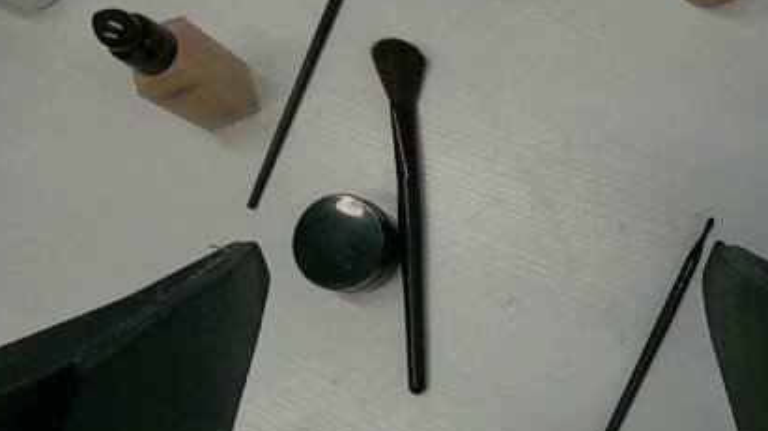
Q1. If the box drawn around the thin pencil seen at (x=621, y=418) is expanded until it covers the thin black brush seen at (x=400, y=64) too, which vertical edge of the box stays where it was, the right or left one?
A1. right

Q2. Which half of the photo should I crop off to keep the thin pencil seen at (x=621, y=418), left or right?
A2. left

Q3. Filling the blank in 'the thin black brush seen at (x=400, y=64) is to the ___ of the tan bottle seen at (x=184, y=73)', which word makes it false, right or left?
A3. left

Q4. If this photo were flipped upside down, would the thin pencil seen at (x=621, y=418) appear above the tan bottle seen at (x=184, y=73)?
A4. yes

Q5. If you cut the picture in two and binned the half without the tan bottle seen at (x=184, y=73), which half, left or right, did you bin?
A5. right

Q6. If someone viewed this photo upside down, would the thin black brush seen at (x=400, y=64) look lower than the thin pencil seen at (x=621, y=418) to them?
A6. yes

